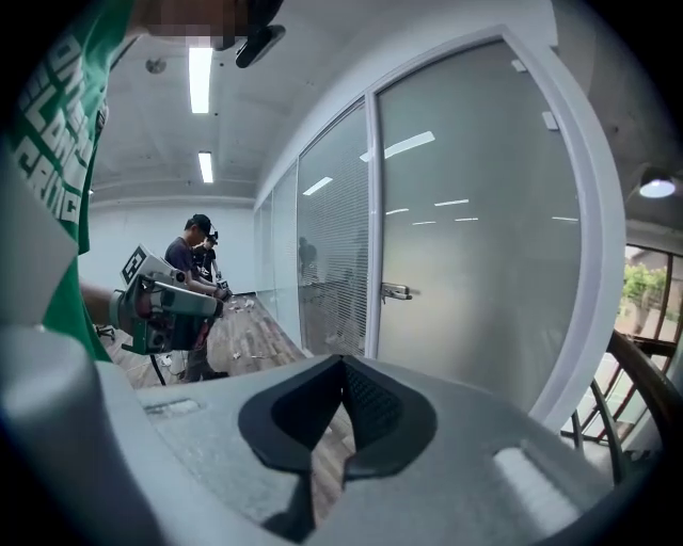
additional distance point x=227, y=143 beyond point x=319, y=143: 1168 millimeters.
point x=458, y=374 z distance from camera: 603 millimeters.
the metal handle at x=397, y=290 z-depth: 871 millimeters.
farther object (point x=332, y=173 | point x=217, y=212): Point x=217, y=212.
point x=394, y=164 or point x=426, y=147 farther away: Point x=394, y=164.
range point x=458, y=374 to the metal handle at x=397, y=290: 539 millimeters.
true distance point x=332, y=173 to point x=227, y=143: 3360 millimeters.
